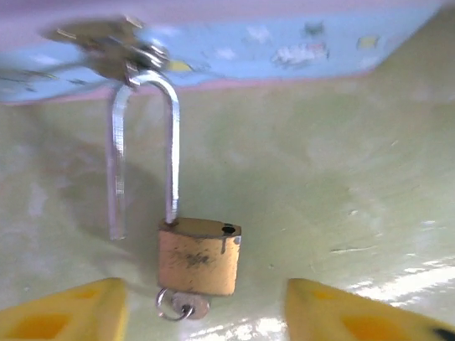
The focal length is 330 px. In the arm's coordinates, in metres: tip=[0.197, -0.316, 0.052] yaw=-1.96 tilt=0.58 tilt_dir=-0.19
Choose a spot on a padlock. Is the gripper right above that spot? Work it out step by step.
Padlock: pixel (198, 256)
Spot straight below the gripper: (211, 259)
Error right in the image: about -0.005 m
Error up in the image: about 0.001 m
Image right, in the arm's axes = (cos(yaw), sin(yaw)) = (cos(-1.96), sin(-1.96)) = (-0.379, -0.925)
Image up, in the arm's axes = (-sin(yaw), cos(yaw)) = (0.925, -0.379)
Move = error right * image right + error up * image up = -0.005 * (-0.379, -0.925) + 0.001 * (0.925, -0.379) = (0.003, 0.004) m
New position = tip + move = (0.197, -0.316) + (0.003, 0.004) = (0.200, -0.312) m
Distance to move = sqrt(0.003^2 + 0.004^2) = 0.005 m
Lined up (within 0.02 m)? 0.005 < 0.02, so yes
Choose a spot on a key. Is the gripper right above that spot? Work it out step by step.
Key: pixel (179, 306)
Spot straight below the gripper: (211, 259)
Error right in the image: about -0.015 m
Error up in the image: about -0.022 m
Image right, in the arm's axes = (cos(yaw), sin(yaw)) = (cos(-1.96), sin(-1.96)) = (-0.379, -0.925)
Image up, in the arm's axes = (-sin(yaw), cos(yaw)) = (0.925, -0.379)
Move = error right * image right + error up * image up = -0.015 * (-0.379, -0.925) + (-0.022) * (0.925, -0.379) = (-0.015, 0.022) m
New position = tip + move = (0.197, -0.316) + (-0.015, 0.022) = (0.182, -0.294) m
Distance to move = sqrt((-0.015)^2 + 0.022^2) = 0.027 m
Lined up (within 0.02 m)? 0.027 >= 0.02, so no
